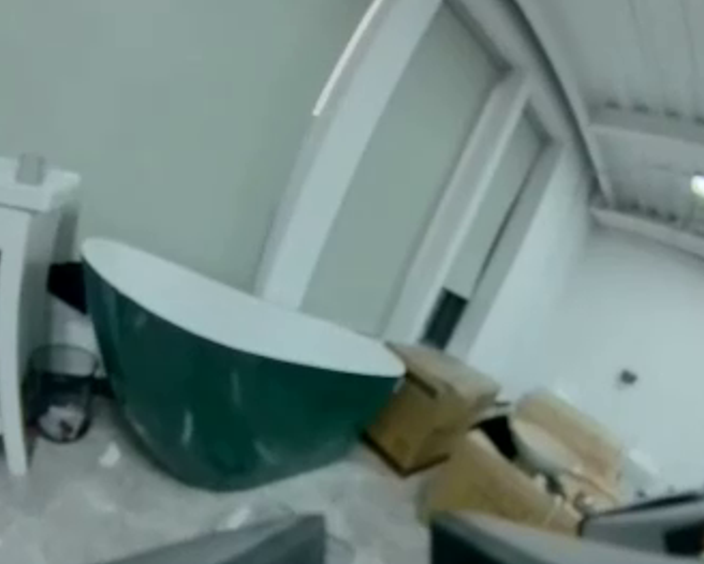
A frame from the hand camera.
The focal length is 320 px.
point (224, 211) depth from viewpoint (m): 1.4
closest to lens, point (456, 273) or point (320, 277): point (320, 277)
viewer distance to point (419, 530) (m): 1.0
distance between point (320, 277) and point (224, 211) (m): 0.6
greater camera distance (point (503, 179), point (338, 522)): point (503, 179)
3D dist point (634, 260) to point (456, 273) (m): 2.3
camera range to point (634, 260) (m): 2.8
